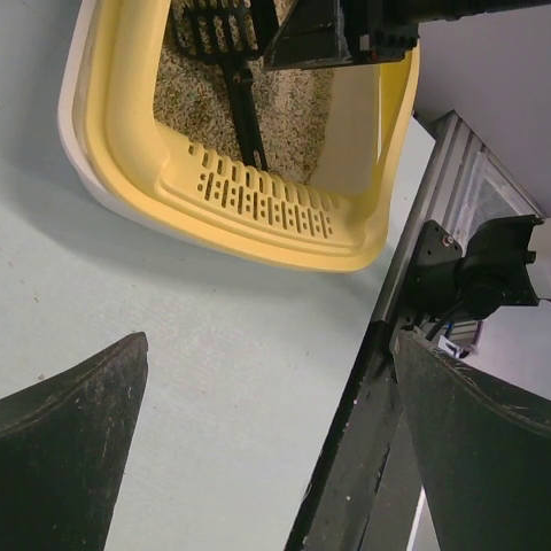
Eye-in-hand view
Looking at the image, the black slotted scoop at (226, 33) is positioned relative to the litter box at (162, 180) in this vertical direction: up.
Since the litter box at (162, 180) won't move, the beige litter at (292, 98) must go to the left in the image to meet it.
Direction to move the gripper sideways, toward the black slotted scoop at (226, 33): left.
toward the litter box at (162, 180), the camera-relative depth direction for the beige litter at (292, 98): closer
